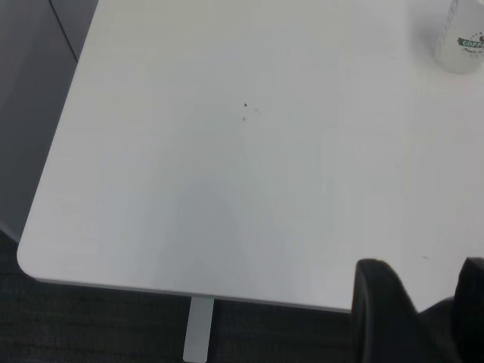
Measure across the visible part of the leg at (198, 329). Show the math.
True size ~ 6.1 cm
Edge pixels: (187, 328), (209, 331)
Size in pixels = sqrt((209 - 187)**2 + (331 - 328)**2) = 22 px
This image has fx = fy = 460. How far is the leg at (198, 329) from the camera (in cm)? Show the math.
Distance = focal length * true size / size in pixels = 460 * 6.1 / 22 = 127.5 cm
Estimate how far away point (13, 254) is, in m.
1.370
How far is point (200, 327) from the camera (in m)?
1.242
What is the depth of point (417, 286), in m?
0.470
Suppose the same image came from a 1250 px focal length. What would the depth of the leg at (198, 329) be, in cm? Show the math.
Distance = focal length * true size / size in pixels = 1250 * 6.1 / 22 = 346.6 cm
